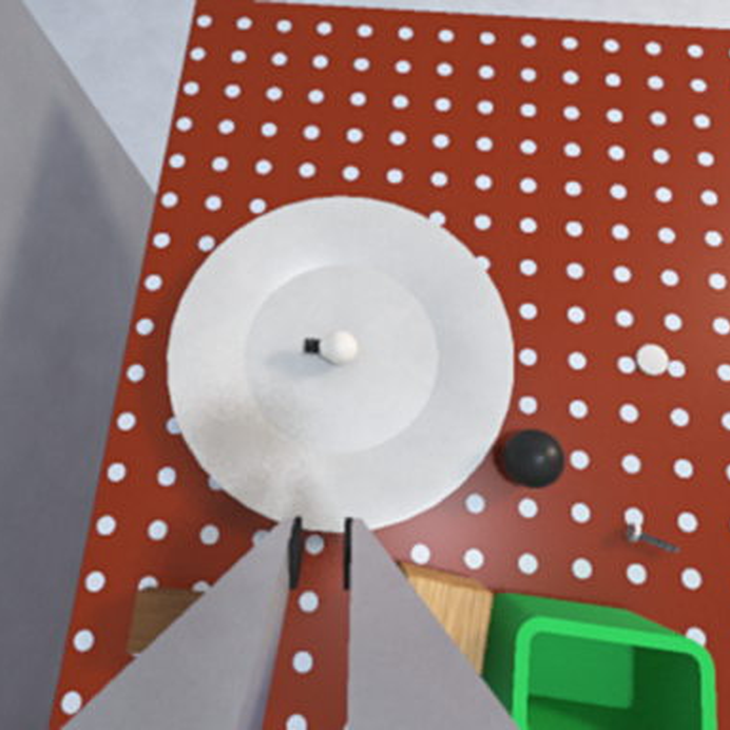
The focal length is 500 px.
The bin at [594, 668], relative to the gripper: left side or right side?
Pretty sure it's right.
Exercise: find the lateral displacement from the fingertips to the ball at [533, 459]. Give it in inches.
4.8 inches right.
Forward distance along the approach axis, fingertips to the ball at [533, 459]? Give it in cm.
Looks like 16.3 centimeters.
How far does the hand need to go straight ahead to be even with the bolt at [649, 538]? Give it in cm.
16.9 centimeters forward.
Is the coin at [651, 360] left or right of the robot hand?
My answer: right.
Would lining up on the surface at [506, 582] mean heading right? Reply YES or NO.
YES
